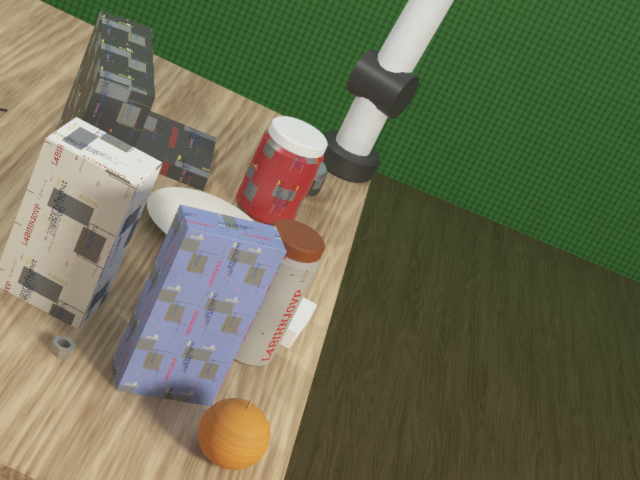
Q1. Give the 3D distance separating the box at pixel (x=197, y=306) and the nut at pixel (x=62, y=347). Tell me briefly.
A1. My estimate is 13cm.

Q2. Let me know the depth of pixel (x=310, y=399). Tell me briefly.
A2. It's about 295cm away.

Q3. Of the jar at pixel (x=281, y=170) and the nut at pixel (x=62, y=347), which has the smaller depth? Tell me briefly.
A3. The nut is the nearer one.

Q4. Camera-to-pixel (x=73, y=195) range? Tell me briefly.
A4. 118cm.

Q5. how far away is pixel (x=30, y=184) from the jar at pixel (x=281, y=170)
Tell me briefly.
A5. They're about 41cm apart.

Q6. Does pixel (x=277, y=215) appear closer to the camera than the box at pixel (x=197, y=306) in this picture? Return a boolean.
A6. false

